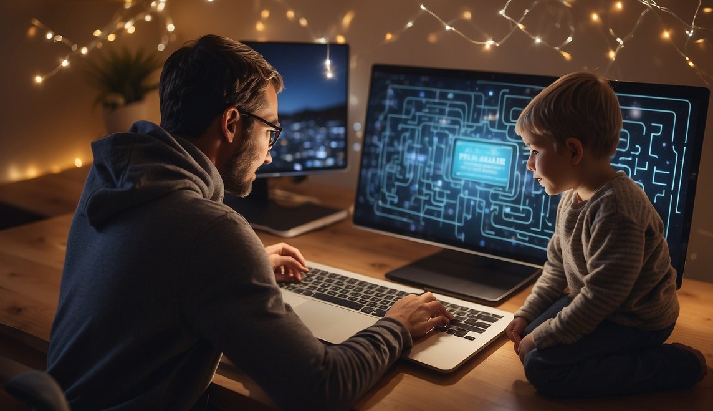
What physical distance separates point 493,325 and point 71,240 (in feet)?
2.45

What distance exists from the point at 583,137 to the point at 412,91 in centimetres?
54

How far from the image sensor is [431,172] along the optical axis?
1519 millimetres

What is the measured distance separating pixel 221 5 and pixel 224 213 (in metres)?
1.52

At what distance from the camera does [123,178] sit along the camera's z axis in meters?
0.98

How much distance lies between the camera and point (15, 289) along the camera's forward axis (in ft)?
4.44

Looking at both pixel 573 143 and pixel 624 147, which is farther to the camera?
pixel 624 147

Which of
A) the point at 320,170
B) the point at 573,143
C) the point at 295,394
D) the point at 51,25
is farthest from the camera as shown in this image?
the point at 51,25

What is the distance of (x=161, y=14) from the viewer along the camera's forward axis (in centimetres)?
252

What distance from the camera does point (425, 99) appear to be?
1512mm

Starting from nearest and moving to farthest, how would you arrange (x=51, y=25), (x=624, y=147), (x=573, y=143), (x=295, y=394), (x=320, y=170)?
(x=295, y=394) < (x=573, y=143) < (x=624, y=147) < (x=320, y=170) < (x=51, y=25)

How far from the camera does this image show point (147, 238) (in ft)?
3.09

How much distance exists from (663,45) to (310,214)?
0.96 m

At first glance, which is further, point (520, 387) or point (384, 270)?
point (384, 270)

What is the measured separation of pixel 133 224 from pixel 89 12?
5.73 feet

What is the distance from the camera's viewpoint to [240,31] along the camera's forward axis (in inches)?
89.1

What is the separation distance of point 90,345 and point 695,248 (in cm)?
135

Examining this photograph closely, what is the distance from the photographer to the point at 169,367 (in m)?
1.00

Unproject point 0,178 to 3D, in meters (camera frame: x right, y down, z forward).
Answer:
(-1.23, -0.09, 2.27)

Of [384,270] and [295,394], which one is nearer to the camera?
[295,394]

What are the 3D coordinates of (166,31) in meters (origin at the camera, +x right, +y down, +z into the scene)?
(-0.73, -0.66, 2.53)

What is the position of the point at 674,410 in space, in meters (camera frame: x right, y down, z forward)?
(0.47, 0.30, 1.00)

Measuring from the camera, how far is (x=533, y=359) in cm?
104
